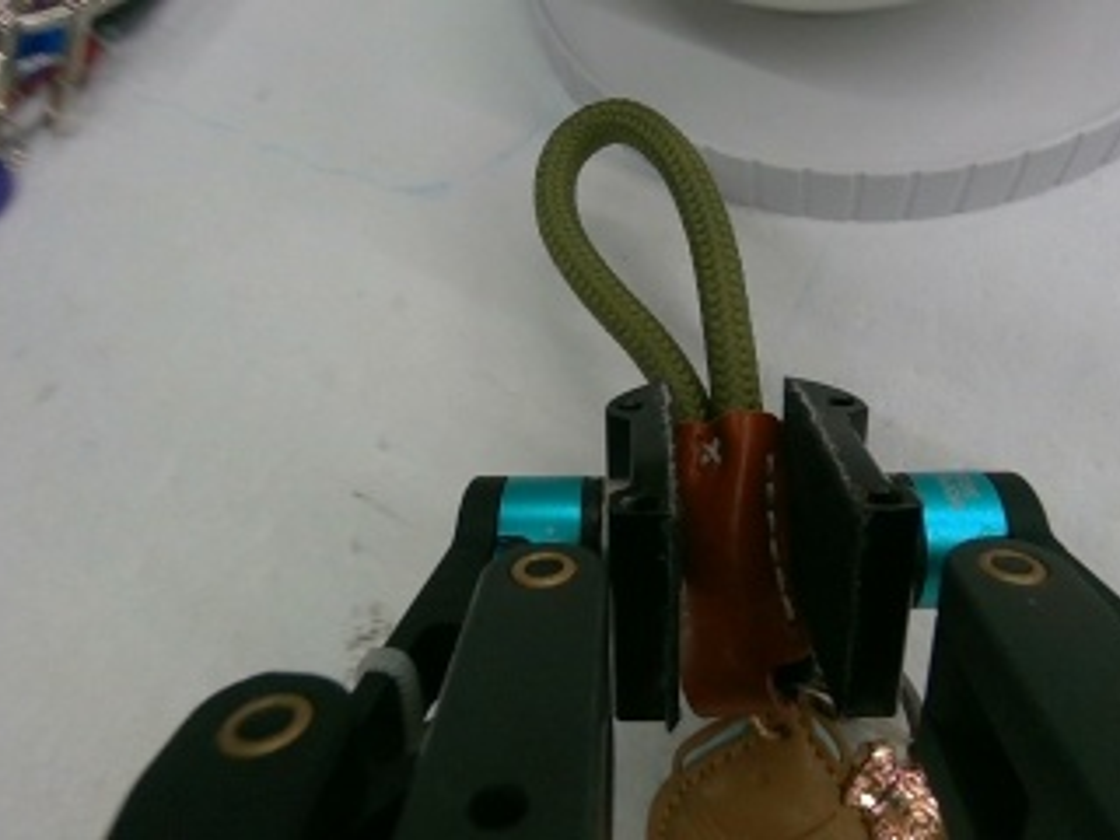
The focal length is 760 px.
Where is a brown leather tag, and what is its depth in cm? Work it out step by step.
Location: (740, 621)
Opposite edges: (737, 414), (747, 711)
Size in pixels = sqrt((747 - 737)^2 + (711 - 414)^2) = 297 px
Real size ≈ 3.8 cm
Distance from the camera = focal length * real size / size in pixels = 760 * 3.8 / 297 = 9.7 cm
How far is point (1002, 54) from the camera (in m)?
0.152
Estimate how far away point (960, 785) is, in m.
0.069
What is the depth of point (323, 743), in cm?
5.3
